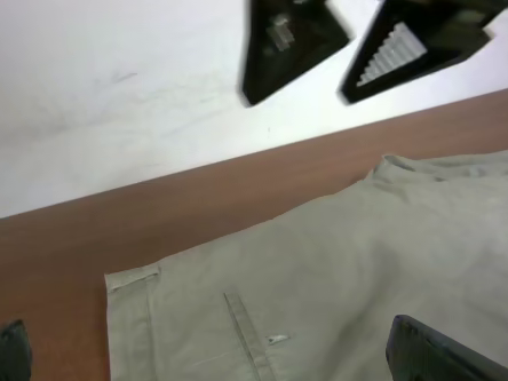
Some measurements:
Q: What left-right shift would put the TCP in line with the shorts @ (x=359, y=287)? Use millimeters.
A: 131 mm right or so.
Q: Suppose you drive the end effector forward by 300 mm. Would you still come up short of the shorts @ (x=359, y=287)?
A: No
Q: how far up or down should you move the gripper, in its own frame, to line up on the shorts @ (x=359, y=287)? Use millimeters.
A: Move the gripper 135 mm down.
